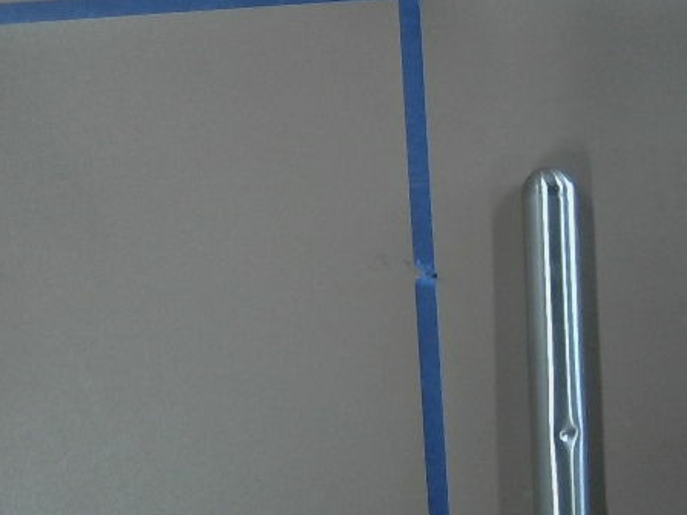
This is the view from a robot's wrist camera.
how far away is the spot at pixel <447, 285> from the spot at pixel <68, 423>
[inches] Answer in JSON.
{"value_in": 7.7}
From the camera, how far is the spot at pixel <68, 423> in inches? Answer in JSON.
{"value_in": 14.0}
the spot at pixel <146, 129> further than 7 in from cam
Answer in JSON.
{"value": true}
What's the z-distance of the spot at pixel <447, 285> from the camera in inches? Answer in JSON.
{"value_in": 13.5}
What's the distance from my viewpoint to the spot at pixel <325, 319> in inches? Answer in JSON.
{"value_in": 13.6}
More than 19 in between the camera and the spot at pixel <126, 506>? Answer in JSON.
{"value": false}
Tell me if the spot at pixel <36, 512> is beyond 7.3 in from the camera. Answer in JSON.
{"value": true}
